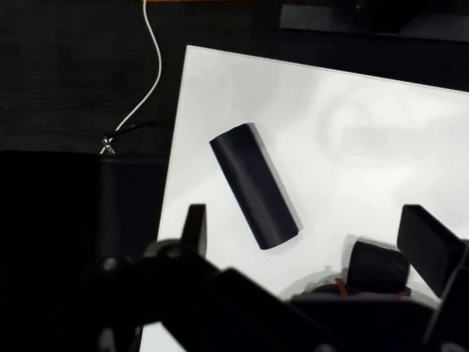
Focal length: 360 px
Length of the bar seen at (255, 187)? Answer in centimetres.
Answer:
16.7 centimetres.
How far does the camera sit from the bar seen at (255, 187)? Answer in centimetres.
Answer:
47.8 centimetres.
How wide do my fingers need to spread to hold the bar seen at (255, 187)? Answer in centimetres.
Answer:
6.4 centimetres.
